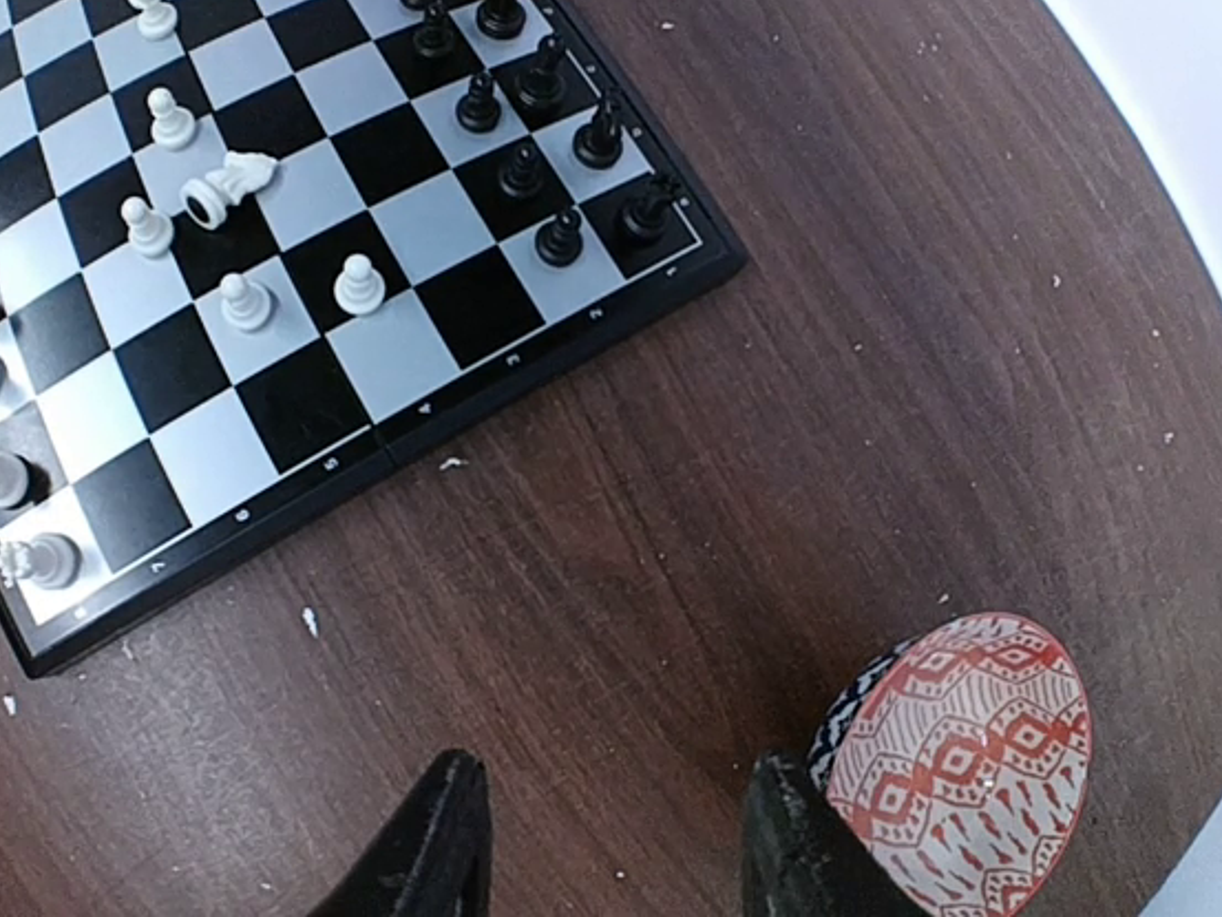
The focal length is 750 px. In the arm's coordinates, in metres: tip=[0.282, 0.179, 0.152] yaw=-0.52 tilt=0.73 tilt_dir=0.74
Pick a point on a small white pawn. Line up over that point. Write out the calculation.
Small white pawn: at (173, 131)
Spot straight below the gripper: (499, 672)
Offset right in the image ~ -0.120 m
Offset up in the image ~ 0.170 m
Image right, in the arm's axes = (cos(yaw), sin(yaw)) = (cos(-0.52), sin(-0.52)) = (0.868, -0.497)
Image up, in the arm's axes = (-sin(yaw), cos(yaw)) = (0.497, 0.868)
Move = offset right * image right + offset up * image up = -0.120 * (0.868, -0.497) + 0.170 * (0.497, 0.868) = (-0.020, 0.207) m
New position = tip + move = (0.282, 0.179) + (-0.020, 0.207) = (0.262, 0.386) m
Length of the move = sqrt((-0.020)**2 + 0.207**2) = 0.208 m
Lined up before moving (within 0.02 m)? 0.208 >= 0.02, so no
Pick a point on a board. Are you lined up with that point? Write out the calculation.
Board: at (182, 440)
Spot straight below the gripper: (499, 672)
Offset right in the image ~ -0.101 m
Offset up in the image ~ 0.068 m
Image right, in the arm's axes = (cos(yaw), sin(yaw)) = (cos(-0.52), sin(-0.52)) = (0.868, -0.497)
Image up, in the arm's axes = (-sin(yaw), cos(yaw)) = (0.497, 0.868)
Move = offset right * image right + offset up * image up = -0.101 * (0.868, -0.497) + 0.068 * (0.497, 0.868) = (-0.054, 0.109) m
New position = tip + move = (0.282, 0.179) + (-0.054, 0.109) = (0.228, 0.288) m
Length of the move = sqrt((-0.054)**2 + 0.109**2) = 0.122 m
Lined up (within 0.02 m)? 0.122 >= 0.02, so no
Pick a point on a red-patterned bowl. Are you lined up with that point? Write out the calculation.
Red-patterned bowl: at (957, 778)
Spot straight below the gripper: (499, 672)
Offset right in the image ~ 0.169 m
Offset up in the image ~ -0.056 m
Image right, in the arm's axes = (cos(yaw), sin(yaw)) = (cos(-0.52), sin(-0.52)) = (0.868, -0.497)
Image up, in the arm's axes = (-sin(yaw), cos(yaw)) = (0.497, 0.868)
Move = offset right * image right + offset up * image up = 0.169 * (0.868, -0.497) + (-0.056) * (0.497, 0.868) = (0.119, -0.133) m
New position = tip + move = (0.282, 0.179) + (0.119, -0.133) = (0.401, 0.046) m
Length of the move = sqrt(0.119**2 + (-0.133)**2) = 0.178 m
Lined up (within 0.02 m)? 0.178 >= 0.02, so no
